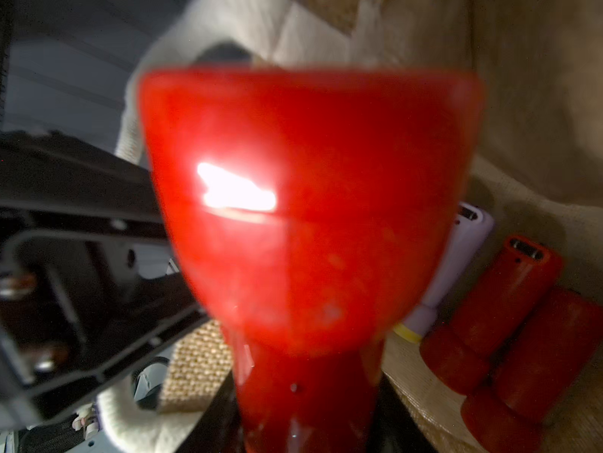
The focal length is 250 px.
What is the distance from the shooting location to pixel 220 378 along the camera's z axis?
93mm

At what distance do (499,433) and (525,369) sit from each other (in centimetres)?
4.4

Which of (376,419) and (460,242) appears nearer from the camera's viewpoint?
(376,419)

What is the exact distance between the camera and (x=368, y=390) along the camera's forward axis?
7.0 centimetres

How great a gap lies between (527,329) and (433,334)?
0.062 m

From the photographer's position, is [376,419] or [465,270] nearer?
[376,419]

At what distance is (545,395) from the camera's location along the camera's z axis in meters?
0.165

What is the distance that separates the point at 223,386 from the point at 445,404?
20.4 centimetres

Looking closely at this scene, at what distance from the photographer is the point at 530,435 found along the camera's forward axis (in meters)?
0.166

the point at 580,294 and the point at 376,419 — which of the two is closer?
the point at 376,419

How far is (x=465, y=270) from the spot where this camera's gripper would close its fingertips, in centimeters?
18.5

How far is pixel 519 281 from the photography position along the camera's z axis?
0.565ft

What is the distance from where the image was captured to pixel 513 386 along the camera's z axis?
173 millimetres

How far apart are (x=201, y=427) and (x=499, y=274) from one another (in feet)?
0.676

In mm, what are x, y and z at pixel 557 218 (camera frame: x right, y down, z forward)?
(193, -6, 183)

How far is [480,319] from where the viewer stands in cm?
18.5

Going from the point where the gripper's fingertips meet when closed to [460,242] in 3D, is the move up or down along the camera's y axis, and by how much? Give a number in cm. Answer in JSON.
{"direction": "up", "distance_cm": 3.7}

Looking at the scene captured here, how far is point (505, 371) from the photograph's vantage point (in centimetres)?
18.0

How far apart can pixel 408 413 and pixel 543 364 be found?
0.168m

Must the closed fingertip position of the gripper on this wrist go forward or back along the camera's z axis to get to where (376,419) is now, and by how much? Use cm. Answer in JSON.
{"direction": "back", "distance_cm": 2.4}

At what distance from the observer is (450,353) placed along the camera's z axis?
190mm

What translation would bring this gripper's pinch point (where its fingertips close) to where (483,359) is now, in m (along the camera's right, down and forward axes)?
(0.132, 0.043, 0.090)

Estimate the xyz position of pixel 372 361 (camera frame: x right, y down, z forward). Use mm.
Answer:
(20, 35, 70)

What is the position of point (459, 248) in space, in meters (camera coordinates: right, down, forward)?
(0.129, 0.016, 0.201)

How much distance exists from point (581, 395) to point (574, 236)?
0.100 metres
